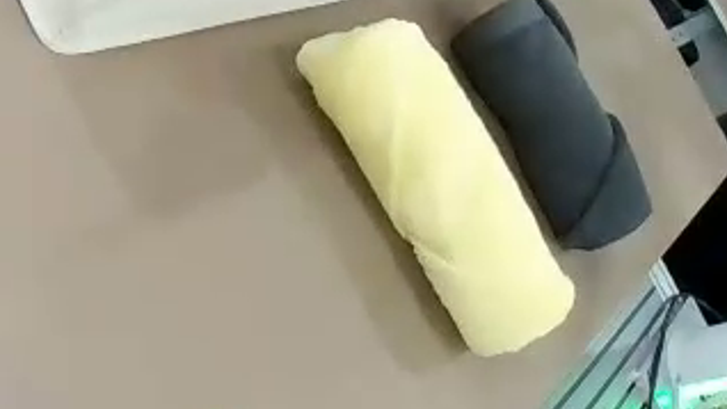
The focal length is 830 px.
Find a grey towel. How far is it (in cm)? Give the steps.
Pixel: (513, 53)
Endpoints: (493, 12), (619, 237)
Apparent size = √((619 − 493)² + (237 − 12)²) = 258 px
Actual size ≈ 20.1 cm
Depth = focal length × actual size / apparent size = 830 × 20.1 / 258 = 64.7 cm
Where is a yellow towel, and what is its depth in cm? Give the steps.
Pixel: (433, 165)
Endpoints: (350, 32), (538, 335)
Apparent size = √((538 − 350)² + (335 − 32)²) = 357 px
Actual size ≈ 21.1 cm
Depth = focal length × actual size / apparent size = 830 × 21.1 / 357 = 49.1 cm
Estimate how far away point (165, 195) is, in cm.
40.2
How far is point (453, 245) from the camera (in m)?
0.487
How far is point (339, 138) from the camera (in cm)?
51.8
